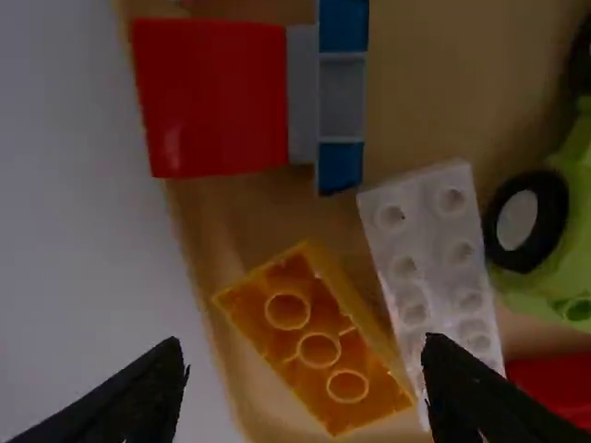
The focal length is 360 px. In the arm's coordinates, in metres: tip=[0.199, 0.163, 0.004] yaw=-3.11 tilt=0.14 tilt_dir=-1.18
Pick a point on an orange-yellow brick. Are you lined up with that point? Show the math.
Orange-yellow brick: pixel (305, 344)
Where the gripper would land: (307, 328)
Gap right in the picture ≈ -0.001 m
Gap up in the picture ≈ -0.008 m
Picture right, in the arm's axes = (cos(yaw), sin(yaw)) = (cos(-3.11), sin(-3.11)) = (-1.000, -0.032)
Picture up, in the arm's axes = (-sin(yaw), cos(yaw)) = (0.032, -1.000)
Move = gap right * picture right + gap up * picture up = -0.001 * (-1.000, -0.032) + (-0.008) * (0.032, -1.000) = (0.001, 0.008) m
Target = tip + move = (0.199, 0.163) + (0.001, 0.008) = (0.200, 0.171) m
Length of the move = sqrt(0.001^2 + 0.008^2) = 0.008 m
Lined up (within 0.02 m)? 0.008 < 0.02, so yes
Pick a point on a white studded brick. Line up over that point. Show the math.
White studded brick: pixel (434, 254)
Where the gripper would land: (307, 328)
Gap right in the picture ≈ 0.038 m
Gap up in the picture ≈ 0.020 m
Picture right, in the arm's axes = (cos(yaw), sin(yaw)) = (cos(-3.11), sin(-3.11)) = (-1.000, -0.032)
Picture up, in the arm's axes = (-sin(yaw), cos(yaw)) = (0.032, -1.000)
Move = gap right * picture right + gap up * picture up = 0.038 * (-1.000, -0.032) + 0.020 * (0.032, -1.000) = (-0.037, -0.021) m
Target = tip + move = (0.199, 0.163) + (-0.037, -0.021) = (0.162, 0.142) m
Length of the move = sqrt((-0.037)^2 + (-0.021)^2) = 0.043 m
Already lined up (within 0.02 m)? 0.043 >= 0.02, so no
